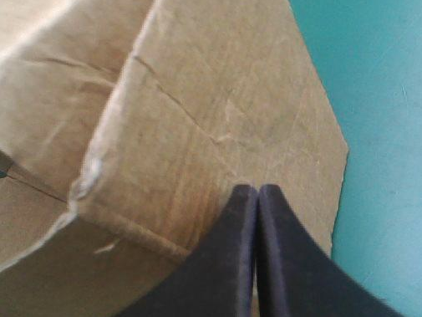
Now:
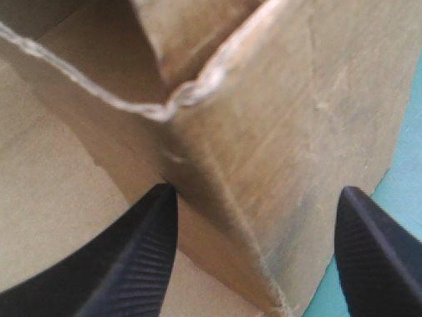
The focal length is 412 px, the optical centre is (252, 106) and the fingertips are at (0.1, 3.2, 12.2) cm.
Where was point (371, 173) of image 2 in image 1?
[327, 165]
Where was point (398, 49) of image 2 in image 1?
[277, 62]
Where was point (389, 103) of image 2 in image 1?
[304, 103]
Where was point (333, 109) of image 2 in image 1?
[239, 135]
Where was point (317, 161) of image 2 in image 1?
[250, 180]
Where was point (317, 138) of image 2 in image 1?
[237, 163]
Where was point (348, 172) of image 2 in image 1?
[299, 175]
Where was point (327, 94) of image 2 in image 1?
[223, 127]
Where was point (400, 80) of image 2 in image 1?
[302, 82]
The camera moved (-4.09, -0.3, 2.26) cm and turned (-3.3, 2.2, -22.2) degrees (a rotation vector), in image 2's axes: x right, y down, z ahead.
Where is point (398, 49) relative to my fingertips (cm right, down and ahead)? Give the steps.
In image 1: (277, 62)
Lens distortion: small
Corrected for the turn = (277, 62) rotated by (3.3, -2.2, 22.2) degrees = (281, 48)
Shift in x = 281 − 398 = -117 px
Pixels from centre = 281 − 252 = 29 px
Depth = (focal length × move right − pixels from centre × move ahead) / shift = (412 × (-4.09) − 29 × 2.26) / (-117) = (-1685.08 − 65.54) / (-117) = -1750.62 / (-117) = 15.0 cm
Right of the camera = (x − centre x) × depth / focal length = (398 − 252) × 15.0 / 412 = 5.3 cm
Down from the camera = (y − centre y) × depth / focal length = (49 − 106) × 15.0 / 412 = -2.1 cm
From the fingertips = (right, down, depth) − fingertips = (5.3, -2.1, 15.0) − (0.1, 3.2, 12.2) = (5.2, -5.3, 2.8) cm
Would the fingertips close on that exact spot? no
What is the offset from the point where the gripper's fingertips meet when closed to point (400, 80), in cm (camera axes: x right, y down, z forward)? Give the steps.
In image 1: (302, 82)
Lens distortion: small
Corrected for the turn = (302, 82) rotated by (3.3, -2.2, 22.2) degrees = (296, 77)
Shift in x = 296 − 400 = -104 px
Pixels from centre = 296 − 252 = 44 px
Depth = (focal length × move right − pixels from centre × move ahead) / shift = (412 × (-4.09) − 44 × 2.26) / (-104) = (-1685.08 − 99.44) / (-104) = -1784.52 / (-104) = 17.2 cm
Right of the camera = (x − centre x) × depth / focal length = (400 − 252) × 17.2 / 412 = 6.2 cm
Down from the camera = (y − centre y) × depth / focal length = (80 − 106) × 17.2 / 412 = -1.1 cm
From the fingertips = (right, down, depth) − fingertips = (6.2, -1.1, 17.2) − (0.1, 3.2, 12.2) = (6.1, -4.3, 5.0) cm
Would the fingertips close on that exact spot? no
